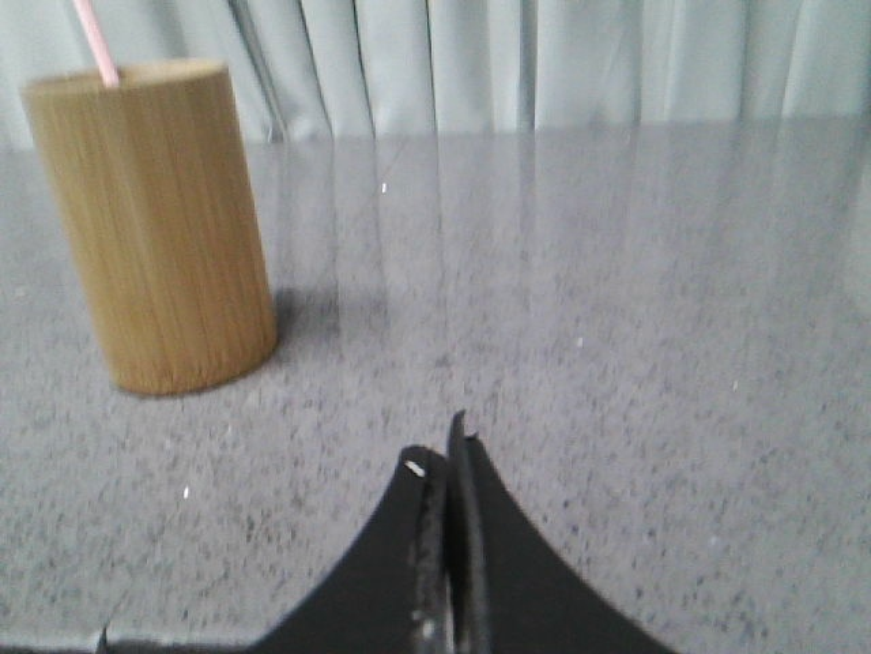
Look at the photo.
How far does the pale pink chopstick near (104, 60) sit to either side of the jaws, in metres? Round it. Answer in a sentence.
The TCP must translate sideways to align with the pale pink chopstick near (104, 60), by 0.15 metres left.
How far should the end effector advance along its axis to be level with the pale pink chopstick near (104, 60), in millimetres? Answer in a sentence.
The remaining forward travel before the fingers are even with the pale pink chopstick near (104, 60) is 221 millimetres.
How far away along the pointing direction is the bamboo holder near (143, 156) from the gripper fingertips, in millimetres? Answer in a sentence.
The along-axis distance from the fingertips to the bamboo holder near (143, 156) works out to 163 millimetres.
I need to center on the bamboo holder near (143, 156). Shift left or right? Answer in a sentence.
In this image, the bamboo holder near (143, 156) sits on the gripper's left.
